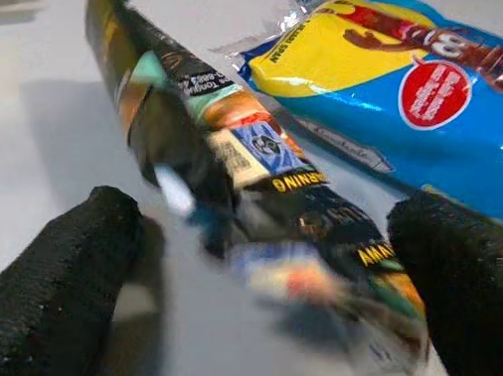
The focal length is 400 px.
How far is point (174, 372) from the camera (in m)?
0.082
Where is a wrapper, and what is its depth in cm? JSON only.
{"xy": [232, 188], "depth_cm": 8.5}
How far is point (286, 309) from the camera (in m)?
0.099
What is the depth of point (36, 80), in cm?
14.2
